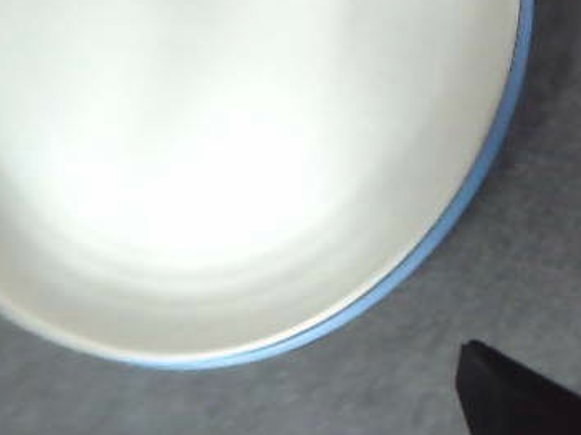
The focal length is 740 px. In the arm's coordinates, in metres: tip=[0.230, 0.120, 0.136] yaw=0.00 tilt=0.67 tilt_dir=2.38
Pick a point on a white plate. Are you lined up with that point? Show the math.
White plate: pixel (194, 42)
Spot straight below the gripper: (358, 319)
Error right in the image ≈ -0.057 m
Error up in the image ≈ 0.087 m
Image right, in the arm's axes = (cos(yaw), sin(yaw)) = (cos(0.00), sin(0.00)) = (1.000, 0.000)
Image up, in the arm's axes = (-sin(yaw), cos(yaw)) = (0.000, 1.000)
Move = error right × image right + error up × image up = -0.057 × (1.000, 0.000) + 0.087 × (0.000, 1.000) = (-0.057, 0.087) m
New position = tip + move = (0.230, 0.120) + (-0.057, 0.087) = (0.173, 0.207) m
Distance to move = √((-0.057)² + 0.087²) = 0.104 m
Lined up (within 0.02 m)? 0.104 ≥ 0.02, so no
